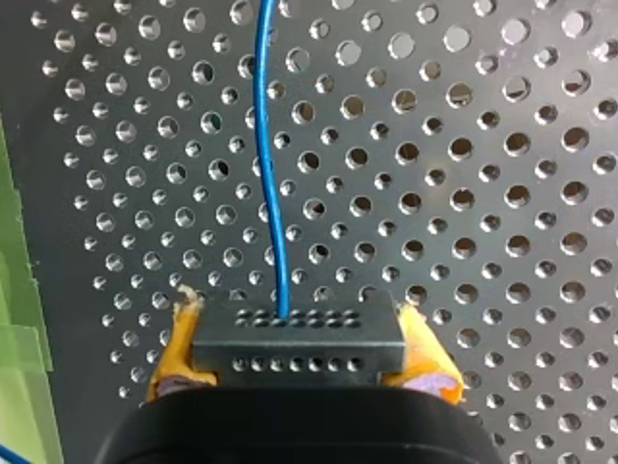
(1) how much further is the surface at (105, 279) than the surface at (464, 144) from the cam
Solution: 4.8 centimetres
(2) depth from camera for the surface at (503, 252)
Solution: 23.6 centimetres
(3) What's the distance from my viewpoint to the surface at (576, 290)?
Solution: 23.8 centimetres
(4) Tell me how far into the scene the surface at (95, 82) sits, measured from the camera.
Solution: 25.0 centimetres
(5) Determine whether the surface at (476, 161) is located at a distance greater than 9 centimetres from the camera. (Y/N)
Solution: Y
(6) Depth of the surface at (344, 294) from the viewer?
Solution: 25.6 centimetres
(7) How long would a straight line from the surface at (576, 290) to the surface at (344, 294) be?
Solution: 9.3 centimetres
